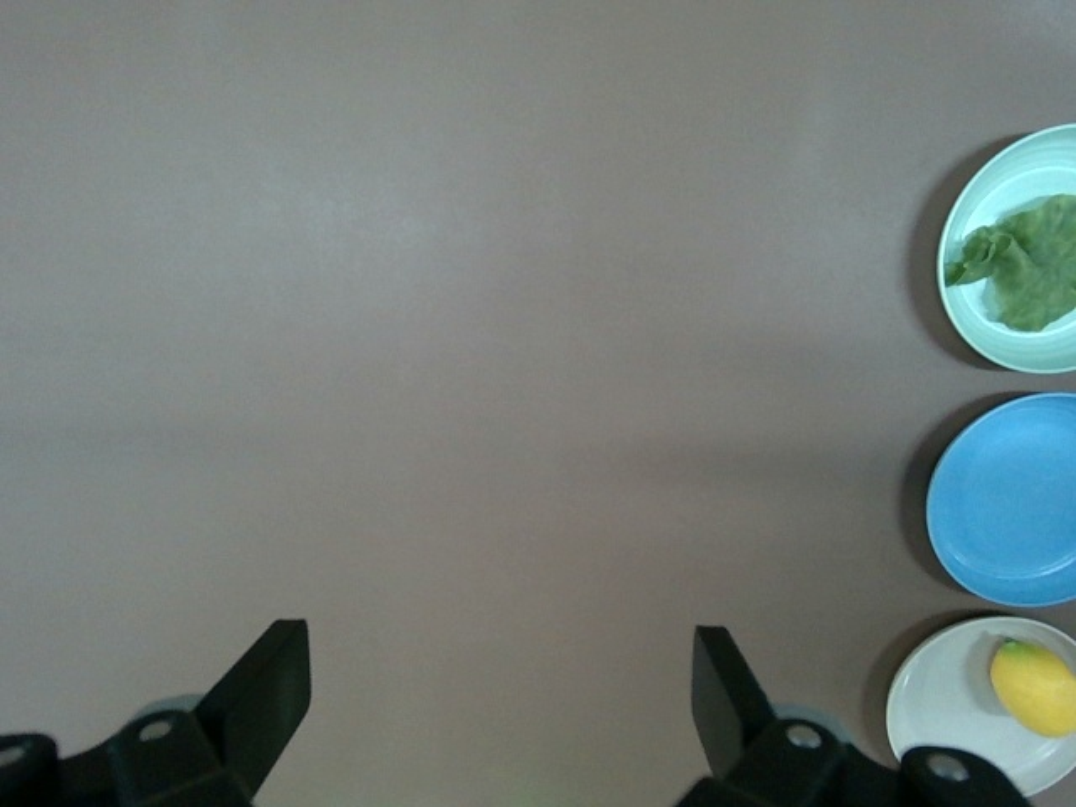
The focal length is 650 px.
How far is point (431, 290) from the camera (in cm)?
57.3
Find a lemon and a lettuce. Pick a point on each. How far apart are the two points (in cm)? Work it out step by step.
Lemon: pixel (1033, 686), depth ~ 55.5 cm
Lettuce: pixel (1026, 269), depth ~ 53.0 cm
Offset in the image plane ~ 35.4 cm
Depth offset = 55.5 - 53.0 = 2.5 cm
Distance = sqrt(offset in the image plane**2 + depth offset**2) = sqrt(35.4**2 + 2.5**2) = 35.5 cm
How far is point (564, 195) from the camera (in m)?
0.554
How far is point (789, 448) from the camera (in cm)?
59.1
